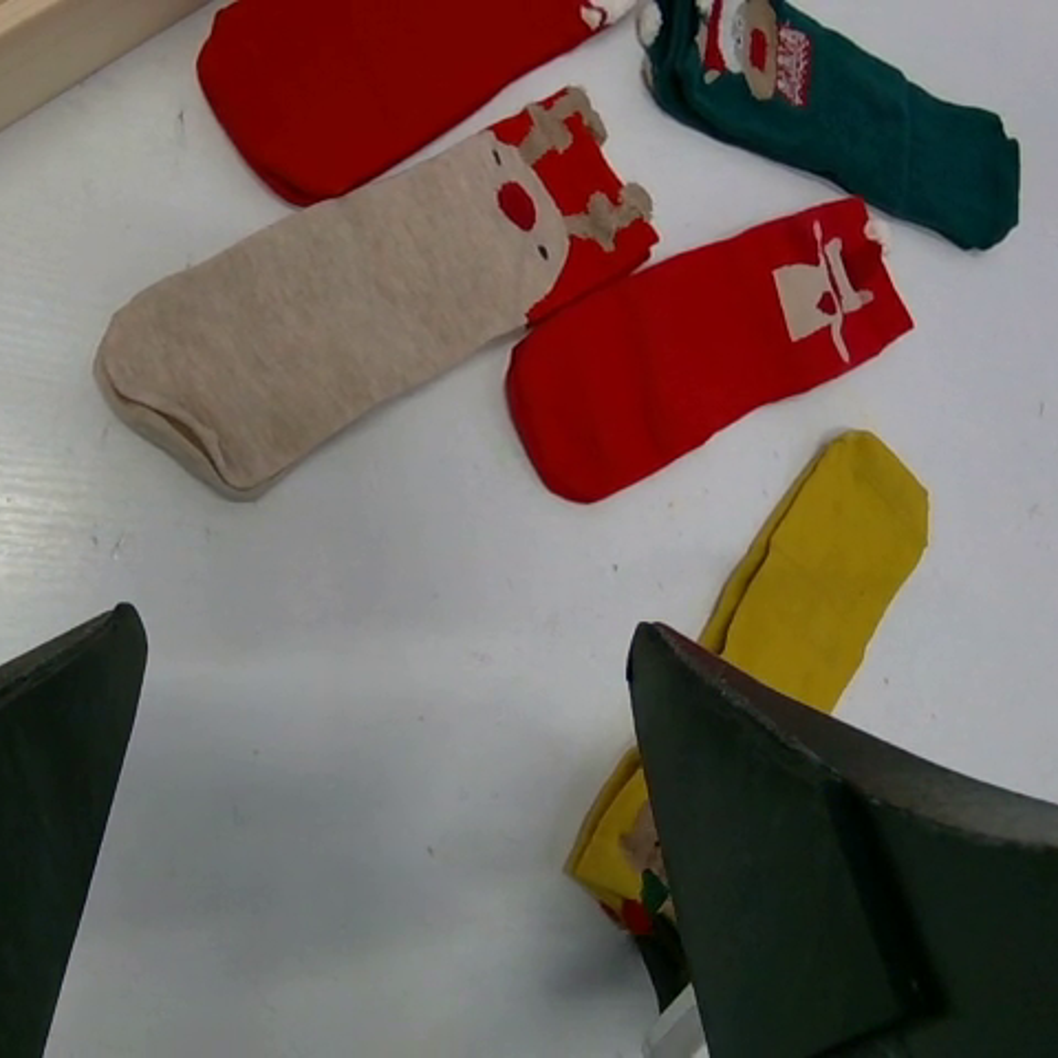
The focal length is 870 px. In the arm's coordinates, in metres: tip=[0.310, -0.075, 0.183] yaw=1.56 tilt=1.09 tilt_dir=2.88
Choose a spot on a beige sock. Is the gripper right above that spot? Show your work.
Beige sock: at (258, 351)
Going straight down, the gripper lands at: (200, 648)
Error right in the picture: about 0.013 m
Error up in the picture: about 0.106 m
Picture right, in the arm's axes = (cos(yaw), sin(yaw)) = (cos(1.56), sin(1.56)) = (0.011, 1.000)
Picture up, in the arm's axes = (-sin(yaw), cos(yaw)) = (-1.000, 0.011)
Move = error right * picture right + error up * picture up = 0.013 * (0.011, 1.000) + 0.106 * (-1.000, 0.011) = (-0.106, 0.014) m
Target = tip + move = (0.310, -0.075) + (-0.106, 0.014) = (0.204, -0.061) m
Length of the move = sqrt((-0.106)^2 + 0.014^2) = 0.107 m
Lined up (within 0.02 m)? 0.107 >= 0.02, so no
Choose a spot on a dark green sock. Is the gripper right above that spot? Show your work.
Dark green sock: at (748, 71)
Going straight down, the gripper lands at: (200, 648)
Error right in the picture: about 0.246 m
Error up in the picture: about 0.287 m
Picture right, in the arm's axes = (cos(yaw), sin(yaw)) = (cos(1.56), sin(1.56)) = (0.011, 1.000)
Picture up, in the arm's axes = (-sin(yaw), cos(yaw)) = (-1.000, 0.011)
Move = error right * picture right + error up * picture up = 0.246 * (0.011, 1.000) + 0.287 * (-1.000, 0.011) = (-0.284, 0.249) m
Target = tip + move = (0.310, -0.075) + (-0.284, 0.249) = (0.026, 0.174) m
Length of the move = sqrt((-0.284)^2 + 0.249^2) = 0.378 m
Lined up (within 0.02 m)? 0.378 >= 0.02, so no
